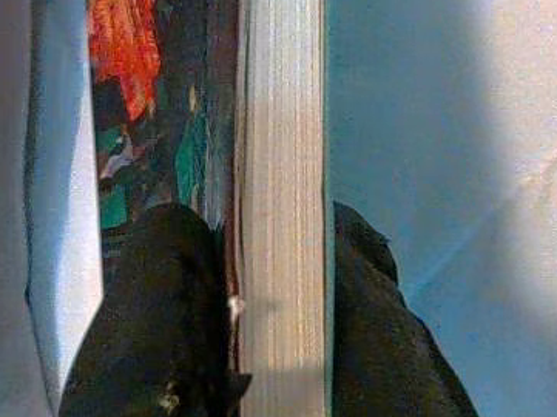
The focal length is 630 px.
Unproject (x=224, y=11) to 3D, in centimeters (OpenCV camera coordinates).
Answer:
(-0.7, -2.7, 8.4)

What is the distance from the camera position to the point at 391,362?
6.9 centimetres

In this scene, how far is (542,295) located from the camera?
118 millimetres

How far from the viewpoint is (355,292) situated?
2.99 inches

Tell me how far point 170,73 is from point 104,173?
7.2 cm

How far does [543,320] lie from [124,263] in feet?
0.252

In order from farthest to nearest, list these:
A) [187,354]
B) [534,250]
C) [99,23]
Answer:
[99,23] > [534,250] > [187,354]

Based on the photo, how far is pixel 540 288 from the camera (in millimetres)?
118

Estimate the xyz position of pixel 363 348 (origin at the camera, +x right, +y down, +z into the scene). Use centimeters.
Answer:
(0.9, 1.5, 7.0)

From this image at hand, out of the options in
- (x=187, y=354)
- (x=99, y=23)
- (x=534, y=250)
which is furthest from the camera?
(x=99, y=23)

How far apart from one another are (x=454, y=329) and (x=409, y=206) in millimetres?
25

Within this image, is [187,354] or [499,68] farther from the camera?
[499,68]

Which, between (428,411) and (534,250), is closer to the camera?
(428,411)

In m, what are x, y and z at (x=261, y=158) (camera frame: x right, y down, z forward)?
(-0.002, -0.006, 0.076)

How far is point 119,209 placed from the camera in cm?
18.4

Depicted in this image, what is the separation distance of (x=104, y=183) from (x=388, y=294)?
0.140 metres

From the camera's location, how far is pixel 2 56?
0.222 metres

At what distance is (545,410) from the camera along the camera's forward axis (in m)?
0.118

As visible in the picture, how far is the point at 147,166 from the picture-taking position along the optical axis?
153 millimetres

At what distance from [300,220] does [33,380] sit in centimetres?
19.5

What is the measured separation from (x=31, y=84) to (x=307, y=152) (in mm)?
203

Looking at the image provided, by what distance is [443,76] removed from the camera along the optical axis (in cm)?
13.3

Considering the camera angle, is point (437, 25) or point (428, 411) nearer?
point (428, 411)
